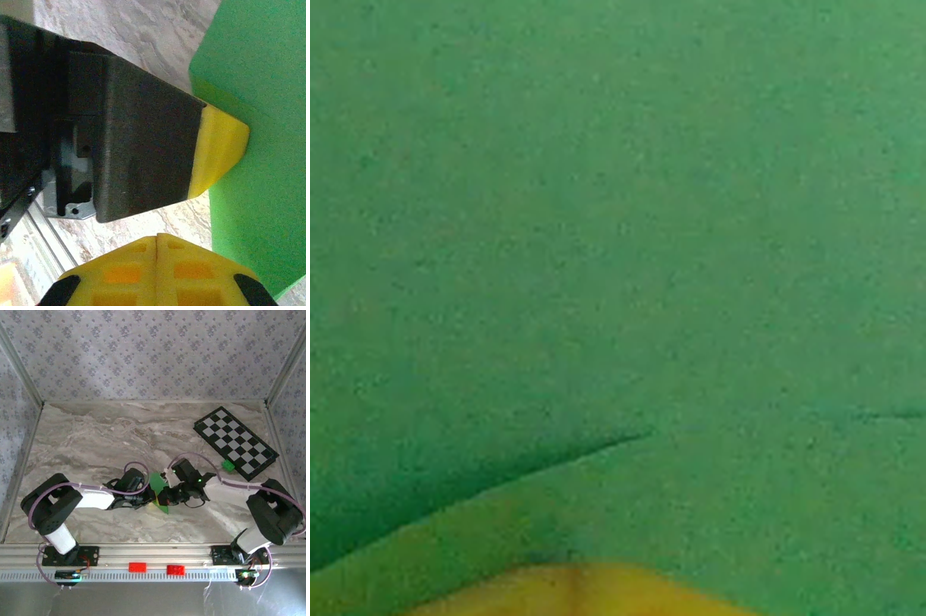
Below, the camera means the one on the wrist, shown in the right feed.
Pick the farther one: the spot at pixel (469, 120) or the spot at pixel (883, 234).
spot at pixel (883, 234)
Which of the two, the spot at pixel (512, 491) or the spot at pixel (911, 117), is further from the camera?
spot at pixel (911, 117)
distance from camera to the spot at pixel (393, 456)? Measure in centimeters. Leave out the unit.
7.9
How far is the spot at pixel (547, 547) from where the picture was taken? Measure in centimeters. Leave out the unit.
9.2
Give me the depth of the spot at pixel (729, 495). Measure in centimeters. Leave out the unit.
10.7
